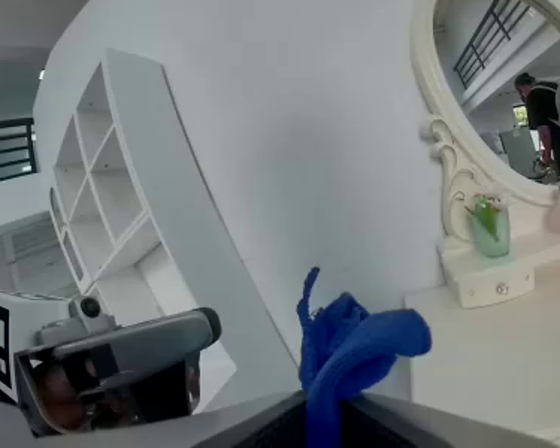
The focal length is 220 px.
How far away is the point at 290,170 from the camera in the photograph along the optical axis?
669mm

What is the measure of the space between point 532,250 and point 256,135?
0.774 meters

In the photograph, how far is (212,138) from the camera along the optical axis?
2.560 feet

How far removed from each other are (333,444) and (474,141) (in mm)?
583

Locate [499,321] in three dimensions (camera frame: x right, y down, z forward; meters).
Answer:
(0.403, 0.161, 0.264)

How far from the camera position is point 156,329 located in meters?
0.113

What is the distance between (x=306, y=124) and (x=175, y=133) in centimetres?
46.3

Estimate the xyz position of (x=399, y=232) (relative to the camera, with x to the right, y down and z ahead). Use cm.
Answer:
(31.4, 1.2, 54.4)

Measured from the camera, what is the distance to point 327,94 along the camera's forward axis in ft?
1.910

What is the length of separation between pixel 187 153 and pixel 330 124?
0.496 meters

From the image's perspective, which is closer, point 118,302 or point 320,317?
point 320,317

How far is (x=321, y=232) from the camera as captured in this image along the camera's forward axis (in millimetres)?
653

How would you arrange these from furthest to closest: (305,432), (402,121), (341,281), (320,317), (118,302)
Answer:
(118,302) > (341,281) > (402,121) > (320,317) > (305,432)

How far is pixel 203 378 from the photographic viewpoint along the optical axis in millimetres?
608

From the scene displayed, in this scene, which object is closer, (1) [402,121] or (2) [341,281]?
(1) [402,121]

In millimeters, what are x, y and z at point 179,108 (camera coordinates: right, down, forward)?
(-380, -441, 829)

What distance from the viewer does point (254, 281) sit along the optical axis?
0.806 meters

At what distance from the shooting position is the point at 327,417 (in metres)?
0.074

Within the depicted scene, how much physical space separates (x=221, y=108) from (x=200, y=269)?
52.1 cm

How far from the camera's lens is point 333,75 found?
0.565 meters

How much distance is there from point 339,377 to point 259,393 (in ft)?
2.298

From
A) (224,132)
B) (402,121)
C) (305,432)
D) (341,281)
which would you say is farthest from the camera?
(224,132)
